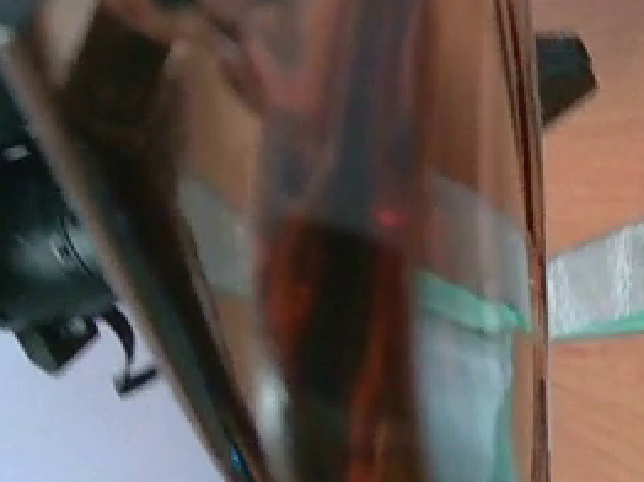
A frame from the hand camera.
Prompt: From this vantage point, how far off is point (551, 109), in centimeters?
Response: 26.3

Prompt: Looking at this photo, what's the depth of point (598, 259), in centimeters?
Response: 18.4

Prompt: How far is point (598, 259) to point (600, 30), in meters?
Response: 0.191

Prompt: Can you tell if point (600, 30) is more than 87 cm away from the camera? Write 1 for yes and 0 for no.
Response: 0

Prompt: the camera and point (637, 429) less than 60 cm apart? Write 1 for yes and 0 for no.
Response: 1

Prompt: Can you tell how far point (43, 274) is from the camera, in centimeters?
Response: 31.3

